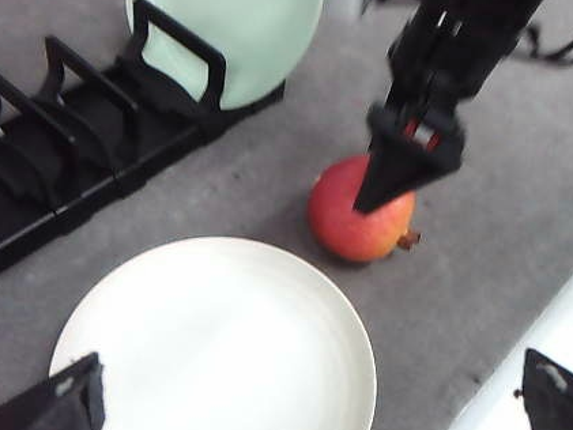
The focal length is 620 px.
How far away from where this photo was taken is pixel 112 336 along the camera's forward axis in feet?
1.371

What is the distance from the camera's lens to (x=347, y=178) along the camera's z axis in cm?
45.8

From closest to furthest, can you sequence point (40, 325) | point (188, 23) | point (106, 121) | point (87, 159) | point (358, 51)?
point (40, 325) → point (87, 159) → point (106, 121) → point (188, 23) → point (358, 51)

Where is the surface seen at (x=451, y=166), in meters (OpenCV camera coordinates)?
(0.100, -0.029, 0.370)

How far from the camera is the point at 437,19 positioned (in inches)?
13.88

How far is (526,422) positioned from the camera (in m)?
0.427

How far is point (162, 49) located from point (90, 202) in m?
0.171

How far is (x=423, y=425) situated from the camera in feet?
1.365

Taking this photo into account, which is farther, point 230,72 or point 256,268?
point 230,72

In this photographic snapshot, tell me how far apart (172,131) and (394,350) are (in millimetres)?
257

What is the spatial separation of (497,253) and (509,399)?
0.129 meters

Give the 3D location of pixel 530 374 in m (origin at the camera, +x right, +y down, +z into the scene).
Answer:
(0.047, 0.031, 0.118)

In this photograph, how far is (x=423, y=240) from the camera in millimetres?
515

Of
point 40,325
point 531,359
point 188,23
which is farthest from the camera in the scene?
point 188,23

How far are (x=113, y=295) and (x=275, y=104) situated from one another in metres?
0.258

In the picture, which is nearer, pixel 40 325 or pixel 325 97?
pixel 40 325

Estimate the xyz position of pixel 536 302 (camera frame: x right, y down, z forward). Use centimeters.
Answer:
(20.1, 7.1, 48.9)

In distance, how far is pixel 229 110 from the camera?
1.805ft

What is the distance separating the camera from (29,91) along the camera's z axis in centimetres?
56.5

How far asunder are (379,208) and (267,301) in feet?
0.364

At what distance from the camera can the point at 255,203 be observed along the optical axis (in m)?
0.517

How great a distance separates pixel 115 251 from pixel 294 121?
0.693 ft

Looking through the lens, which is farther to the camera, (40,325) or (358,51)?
(358,51)
